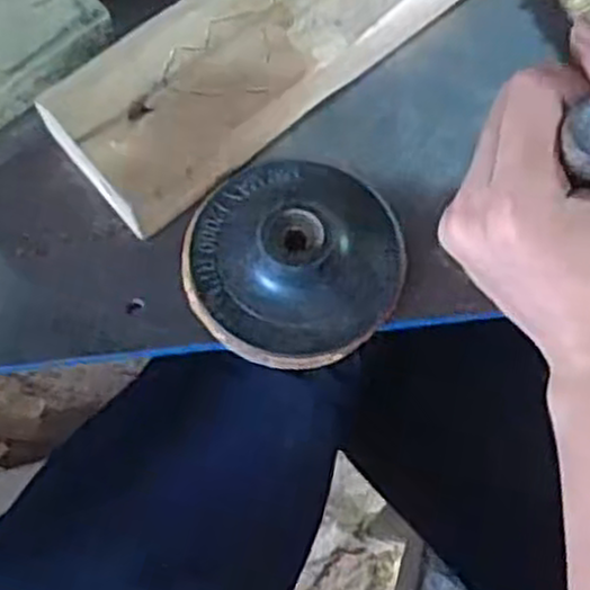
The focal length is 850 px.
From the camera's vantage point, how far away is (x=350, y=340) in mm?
350

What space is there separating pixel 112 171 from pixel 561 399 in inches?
7.71

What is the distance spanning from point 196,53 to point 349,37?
0.065 m

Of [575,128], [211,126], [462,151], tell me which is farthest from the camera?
[462,151]

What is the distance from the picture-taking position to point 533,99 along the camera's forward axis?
28.0 cm

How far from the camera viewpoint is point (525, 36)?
0.405 metres

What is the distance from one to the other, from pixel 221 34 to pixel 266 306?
0.117 metres

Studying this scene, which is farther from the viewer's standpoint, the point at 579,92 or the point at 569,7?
the point at 569,7

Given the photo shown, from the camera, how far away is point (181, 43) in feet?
1.172

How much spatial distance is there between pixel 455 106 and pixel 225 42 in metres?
0.110

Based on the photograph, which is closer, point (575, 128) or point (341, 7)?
point (575, 128)

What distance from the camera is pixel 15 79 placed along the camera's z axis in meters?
0.368

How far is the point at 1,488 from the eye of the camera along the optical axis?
1.013 metres

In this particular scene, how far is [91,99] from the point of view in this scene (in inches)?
13.73

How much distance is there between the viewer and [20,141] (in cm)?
37.8

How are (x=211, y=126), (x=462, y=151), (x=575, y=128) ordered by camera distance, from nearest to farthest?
(x=575, y=128) → (x=211, y=126) → (x=462, y=151)

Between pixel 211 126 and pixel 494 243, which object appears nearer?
pixel 494 243

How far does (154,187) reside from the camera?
1.136ft

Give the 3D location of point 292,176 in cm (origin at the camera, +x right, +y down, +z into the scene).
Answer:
(-0.1, -5.1, 36.7)

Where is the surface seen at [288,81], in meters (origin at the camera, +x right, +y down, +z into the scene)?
(-0.003, -0.088, 0.353)

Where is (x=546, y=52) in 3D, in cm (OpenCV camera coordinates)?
(11.7, -11.3, 40.1)

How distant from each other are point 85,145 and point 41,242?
52mm

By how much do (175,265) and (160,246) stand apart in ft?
0.036
